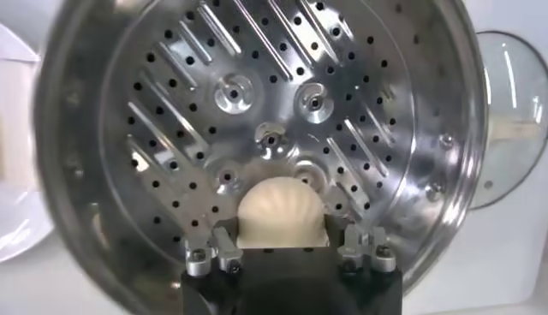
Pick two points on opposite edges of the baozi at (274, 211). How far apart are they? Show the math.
Physical span ≈ 7.0 cm
Endpoints: (237, 213), (324, 210)
Apparent span = √((324 − 237)² + (213 − 210)²) = 87 px
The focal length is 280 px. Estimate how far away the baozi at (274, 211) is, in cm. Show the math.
Depth = focal length × physical span / apparent span = 280 × 7.0 / 87 = 22.5 cm
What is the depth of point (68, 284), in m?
0.401
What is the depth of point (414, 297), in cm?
51.8
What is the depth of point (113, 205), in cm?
22.2
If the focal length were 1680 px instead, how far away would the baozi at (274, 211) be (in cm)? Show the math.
Depth = focal length × physical span / apparent span = 1680 × 7.0 / 87 = 135.2 cm
